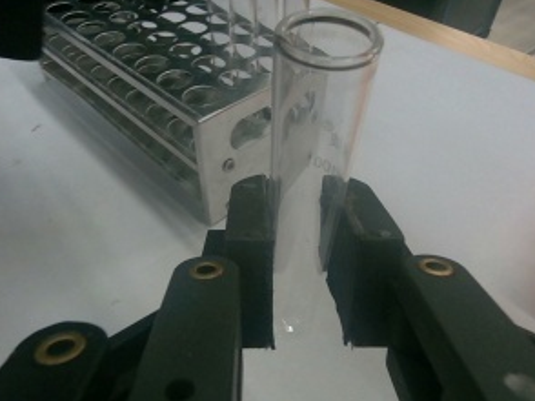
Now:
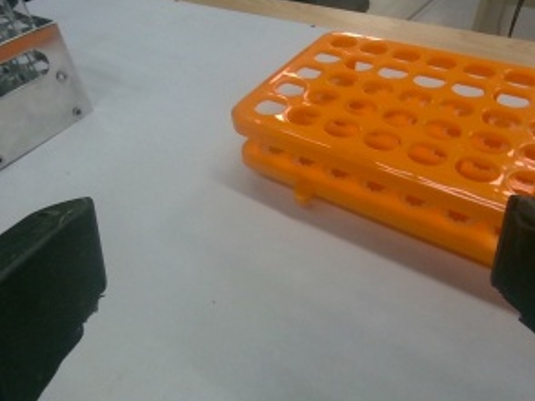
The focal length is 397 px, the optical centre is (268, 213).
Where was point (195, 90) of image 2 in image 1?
[438, 153]
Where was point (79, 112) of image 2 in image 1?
[310, 156]
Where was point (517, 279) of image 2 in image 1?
on the gripper
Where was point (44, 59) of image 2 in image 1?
[309, 97]
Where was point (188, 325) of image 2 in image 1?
out of view
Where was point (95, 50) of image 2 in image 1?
hidden
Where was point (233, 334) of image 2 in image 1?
out of view
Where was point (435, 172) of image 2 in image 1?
out of view
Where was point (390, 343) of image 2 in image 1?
out of view
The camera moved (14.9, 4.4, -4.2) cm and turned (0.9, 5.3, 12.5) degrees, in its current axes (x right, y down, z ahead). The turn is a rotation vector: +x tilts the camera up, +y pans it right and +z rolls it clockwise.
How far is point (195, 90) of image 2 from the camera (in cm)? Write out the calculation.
Match in image 1: (438, 153)
Lens distortion: small
Without the rotation = (438, 153) rotated by (-0.9, -5.3, -12.5) degrees = (380, 131)
Disparity in x = 380 - 195 = 185 px
Pixels from centre = 380 - 268 = 112 px
Depth = (focal length · move right - pixels from centre · move ahead) / disparity = (397 · 14.9 - 112 · (-4.2)) / 185 = (5915.3 - (-470.4)) / 185 = 6385.7 / 185 = 34.5 cm
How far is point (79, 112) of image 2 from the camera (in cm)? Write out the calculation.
Match in image 1: (310, 156)
Lens distortion: small
Without the rotation = (310, 156) rotated by (-0.9, -5.3, -12.5) degrees = (261, 159)
Disparity in x = 261 - 79 = 182 px
Pixels from centre = 261 - 268 = -7 px
Depth = (focal length · move right - pixels from centre · move ahead) / disparity = (397 · 14.9 - (-7) · (-4.2)) / 182 = (5915.3 - 29.4) / 182 = 5885.9 / 182 = 32.3 cm
